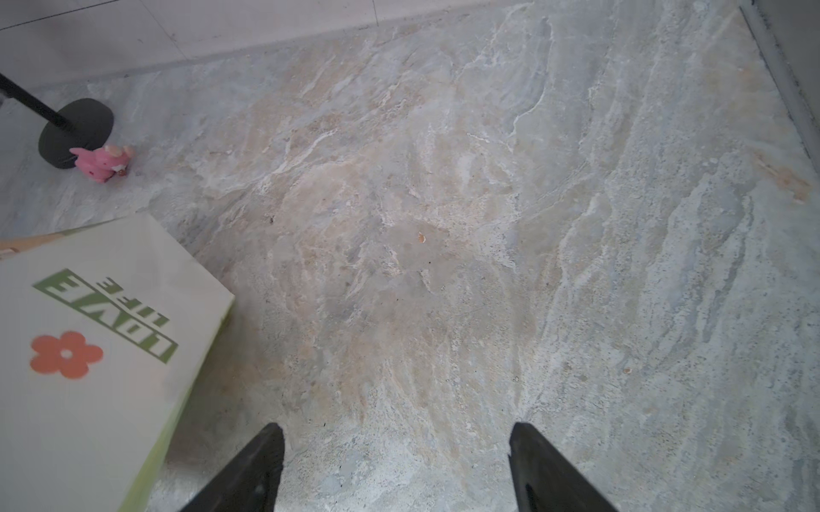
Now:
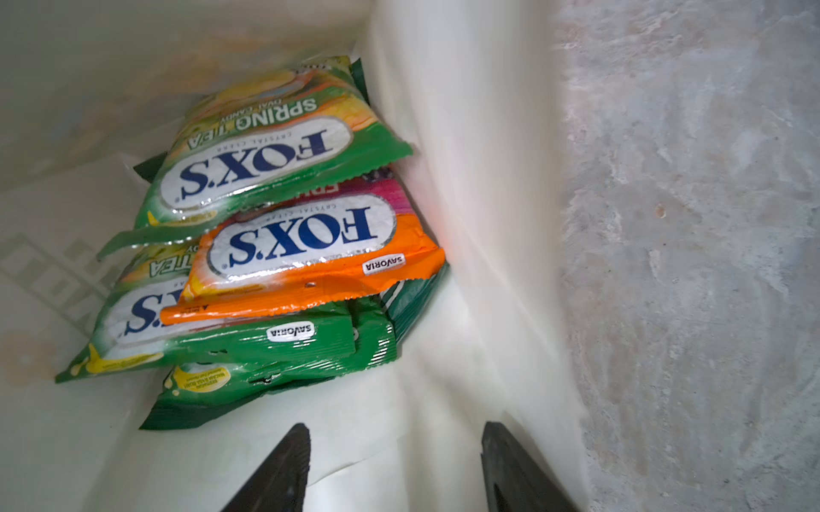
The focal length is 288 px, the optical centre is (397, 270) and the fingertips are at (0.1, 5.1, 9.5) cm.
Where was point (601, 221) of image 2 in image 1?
[383, 262]
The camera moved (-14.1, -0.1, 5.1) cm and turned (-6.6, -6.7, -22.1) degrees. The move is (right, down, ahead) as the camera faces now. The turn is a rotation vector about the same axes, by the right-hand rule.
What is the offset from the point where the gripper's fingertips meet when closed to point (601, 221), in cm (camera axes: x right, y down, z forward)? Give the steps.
Same point in image 1: (383, 262)
Lens distortion: small
With the camera's turn undone = (383, 262) rotated by (6.6, 6.7, 22.1) degrees = (426, 231)
Shift in x = 426 - 601 = -175 px
Pixels from centre = 426 - 397 = 29 px
Depth = (focal length * move right - pixels from centre * move ahead) / shift = (288 * (-14.1) - 29 * 5.1) / (-175) = (-4060.8 - 147.9) / (-175) = -4208.7 / (-175) = 24.0 cm
Right of the camera ~ 17.0 cm
Down from the camera ~ -3.8 cm
From the fingertips = (right, down, depth) - fingertips = (17.0, -3.8, 24.0) - (0.1, 5.1, 9.5) = (16.9, -8.9, 14.5) cm
Is that point where the fingertips would close? no
